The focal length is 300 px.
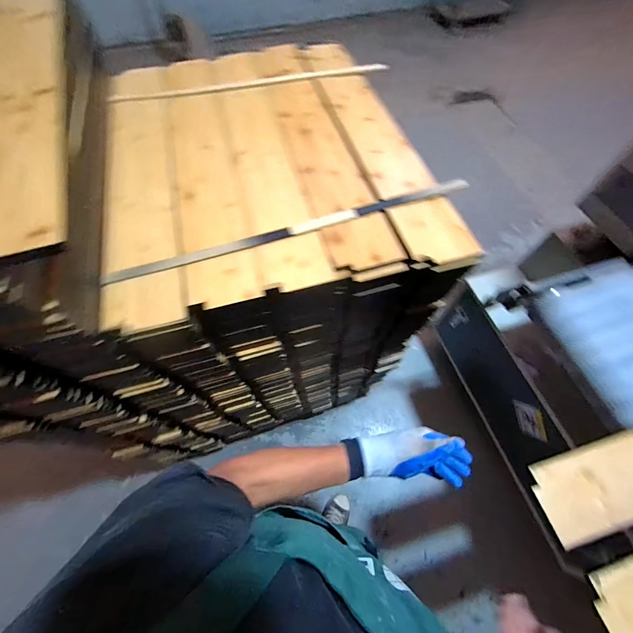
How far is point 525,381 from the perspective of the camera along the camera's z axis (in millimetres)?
1047

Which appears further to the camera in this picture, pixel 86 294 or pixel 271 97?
pixel 271 97

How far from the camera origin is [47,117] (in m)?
0.369

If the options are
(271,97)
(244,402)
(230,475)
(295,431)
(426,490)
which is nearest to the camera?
(230,475)

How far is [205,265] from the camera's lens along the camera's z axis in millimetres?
472

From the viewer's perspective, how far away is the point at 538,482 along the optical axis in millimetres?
513

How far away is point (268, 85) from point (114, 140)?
0.364 metres

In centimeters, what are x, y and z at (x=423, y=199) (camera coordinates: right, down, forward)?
(18.7, -20.4, 52.1)

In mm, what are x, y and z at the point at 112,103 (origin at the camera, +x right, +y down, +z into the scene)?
(-441, -462, 647)

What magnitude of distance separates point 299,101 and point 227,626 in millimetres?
840

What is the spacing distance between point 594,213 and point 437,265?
0.860 m

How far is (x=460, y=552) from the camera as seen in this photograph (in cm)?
120.6

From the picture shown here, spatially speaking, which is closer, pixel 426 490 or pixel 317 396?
pixel 317 396

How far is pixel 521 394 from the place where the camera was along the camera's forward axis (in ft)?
3.520

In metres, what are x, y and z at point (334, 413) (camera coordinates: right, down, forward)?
(0.089, 0.466, 1.434)

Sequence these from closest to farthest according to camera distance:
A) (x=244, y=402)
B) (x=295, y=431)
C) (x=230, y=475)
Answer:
(x=230, y=475), (x=244, y=402), (x=295, y=431)

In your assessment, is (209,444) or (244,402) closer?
(244,402)

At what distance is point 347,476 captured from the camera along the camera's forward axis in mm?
444

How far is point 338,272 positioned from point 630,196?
975 mm

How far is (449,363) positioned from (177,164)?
1397 millimetres

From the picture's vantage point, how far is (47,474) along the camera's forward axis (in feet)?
2.605

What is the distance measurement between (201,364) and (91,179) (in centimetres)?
36.8

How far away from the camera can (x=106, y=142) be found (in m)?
0.598
